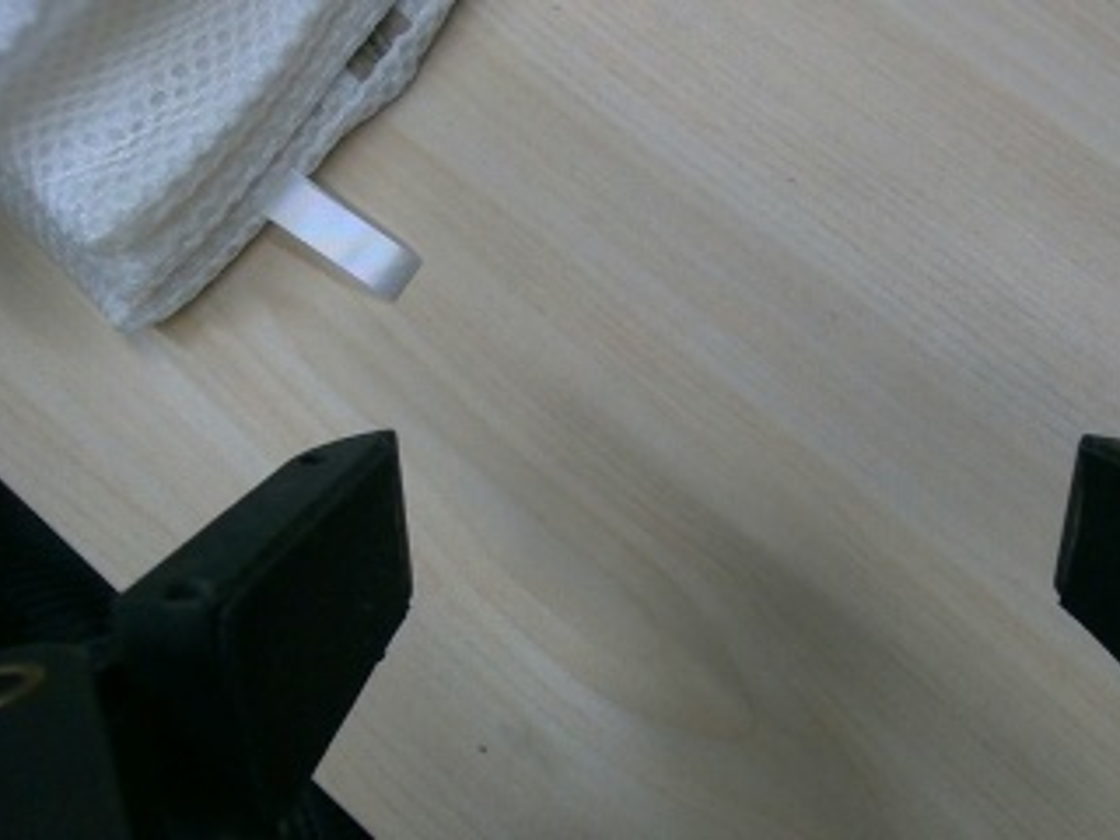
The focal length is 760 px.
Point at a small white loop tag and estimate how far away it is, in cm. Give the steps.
Pixel: (344, 236)
Opposite edges: (280, 195), (407, 283)
Size in the image = √((407 − 280)² + (283 − 195)²) = 155 px
True size ≈ 3.1 cm
Depth = focal length × true size / size in the image = 760 × 3.1 / 155 = 15.2 cm
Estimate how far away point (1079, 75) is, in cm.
14.8
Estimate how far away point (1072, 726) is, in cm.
13.5
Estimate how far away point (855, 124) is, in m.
0.150
